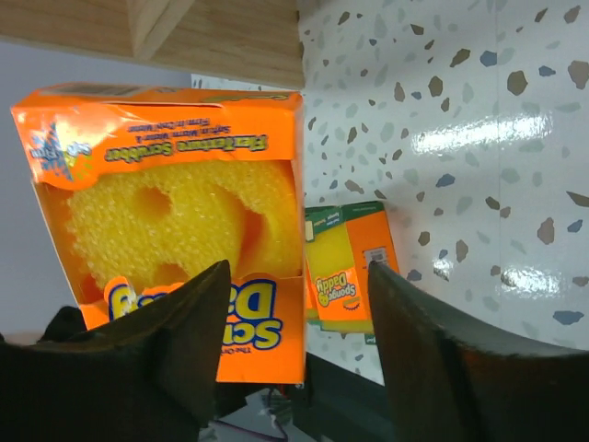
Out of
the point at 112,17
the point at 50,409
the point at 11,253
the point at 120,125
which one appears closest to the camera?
the point at 50,409

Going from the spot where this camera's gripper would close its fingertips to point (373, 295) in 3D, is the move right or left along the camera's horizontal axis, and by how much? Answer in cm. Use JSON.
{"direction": "right", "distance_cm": 2.9}

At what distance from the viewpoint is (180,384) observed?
9.0 cm

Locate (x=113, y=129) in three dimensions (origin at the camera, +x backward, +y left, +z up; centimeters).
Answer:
(-12.6, 6.6, 3.4)

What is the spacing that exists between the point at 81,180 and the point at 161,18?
21.0 centimetres

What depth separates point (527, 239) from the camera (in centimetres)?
28.9

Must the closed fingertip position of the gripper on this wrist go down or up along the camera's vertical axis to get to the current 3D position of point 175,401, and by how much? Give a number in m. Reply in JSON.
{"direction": "down", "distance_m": 0.024}

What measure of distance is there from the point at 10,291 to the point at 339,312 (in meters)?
0.576

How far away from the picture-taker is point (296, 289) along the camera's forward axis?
0.157 m

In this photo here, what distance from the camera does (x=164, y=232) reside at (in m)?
0.148

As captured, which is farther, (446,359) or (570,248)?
(570,248)

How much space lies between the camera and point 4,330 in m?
0.595

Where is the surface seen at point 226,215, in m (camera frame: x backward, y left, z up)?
(-0.144, 0.030, 0.005)

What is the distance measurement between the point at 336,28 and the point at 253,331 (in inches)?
15.18

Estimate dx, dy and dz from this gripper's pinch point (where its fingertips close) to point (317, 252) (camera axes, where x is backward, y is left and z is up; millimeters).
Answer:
(-238, -18, -10)

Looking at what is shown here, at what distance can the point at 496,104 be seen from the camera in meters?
0.297

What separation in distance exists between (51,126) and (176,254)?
0.211 feet

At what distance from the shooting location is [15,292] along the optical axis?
1.983ft

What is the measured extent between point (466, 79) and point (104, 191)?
30.4 centimetres

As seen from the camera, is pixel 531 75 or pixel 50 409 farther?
pixel 531 75

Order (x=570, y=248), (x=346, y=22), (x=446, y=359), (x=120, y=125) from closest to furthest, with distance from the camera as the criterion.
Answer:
(x=446, y=359) < (x=120, y=125) < (x=570, y=248) < (x=346, y=22)

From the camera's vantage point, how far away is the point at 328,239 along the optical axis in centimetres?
37.3

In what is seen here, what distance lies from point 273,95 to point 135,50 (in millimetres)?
274

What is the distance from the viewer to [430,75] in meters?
0.339

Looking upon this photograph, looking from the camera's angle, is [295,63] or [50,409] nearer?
[50,409]

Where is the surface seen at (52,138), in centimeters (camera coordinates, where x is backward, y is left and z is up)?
(-12.9, 9.0, 3.2)

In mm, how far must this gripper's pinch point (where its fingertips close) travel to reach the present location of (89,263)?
90
